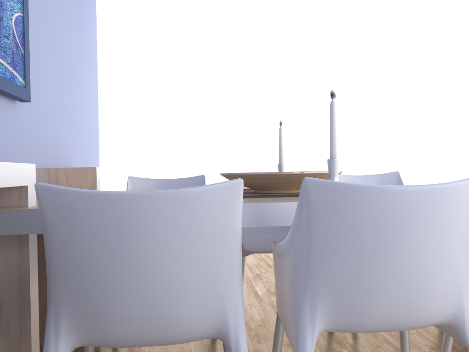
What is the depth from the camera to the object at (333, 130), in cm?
129.4
